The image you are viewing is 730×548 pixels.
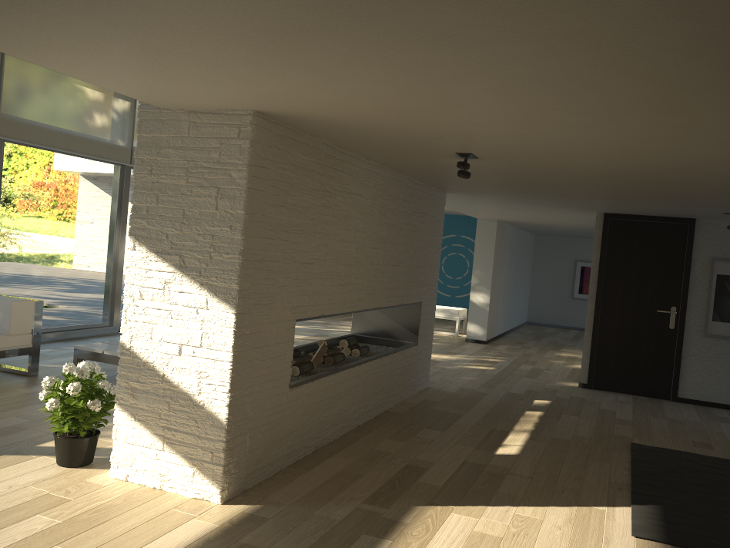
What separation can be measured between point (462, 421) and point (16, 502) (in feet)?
11.0

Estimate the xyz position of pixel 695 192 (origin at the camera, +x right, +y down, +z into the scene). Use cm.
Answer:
(241, -60, 494)

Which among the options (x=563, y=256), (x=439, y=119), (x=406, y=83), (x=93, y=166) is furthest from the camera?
(x=563, y=256)

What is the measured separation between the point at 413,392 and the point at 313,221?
2858 mm

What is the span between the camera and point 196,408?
3455 mm

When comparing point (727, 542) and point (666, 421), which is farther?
point (666, 421)

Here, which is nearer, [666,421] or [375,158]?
[375,158]

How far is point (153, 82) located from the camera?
2.91 m

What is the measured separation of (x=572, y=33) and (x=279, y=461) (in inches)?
116

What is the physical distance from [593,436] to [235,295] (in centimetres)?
342

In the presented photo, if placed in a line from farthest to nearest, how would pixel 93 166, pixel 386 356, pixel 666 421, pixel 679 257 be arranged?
1. pixel 93 166
2. pixel 679 257
3. pixel 666 421
4. pixel 386 356

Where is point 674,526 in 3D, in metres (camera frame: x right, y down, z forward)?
(1.64, 1.34, 3.59)

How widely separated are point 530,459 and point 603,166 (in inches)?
79.3

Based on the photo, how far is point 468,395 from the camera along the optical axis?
21.6 ft

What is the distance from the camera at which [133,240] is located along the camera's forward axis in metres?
3.59

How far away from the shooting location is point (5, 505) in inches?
126

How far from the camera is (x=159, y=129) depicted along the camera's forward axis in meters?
3.53

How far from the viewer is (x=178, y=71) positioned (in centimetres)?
267

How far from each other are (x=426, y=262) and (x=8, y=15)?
4599 millimetres

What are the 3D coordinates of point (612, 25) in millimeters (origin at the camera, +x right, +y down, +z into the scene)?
(630, -633, 1724)

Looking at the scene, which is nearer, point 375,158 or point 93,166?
point 375,158

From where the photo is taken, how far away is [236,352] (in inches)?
134

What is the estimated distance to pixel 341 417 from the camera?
4777 mm
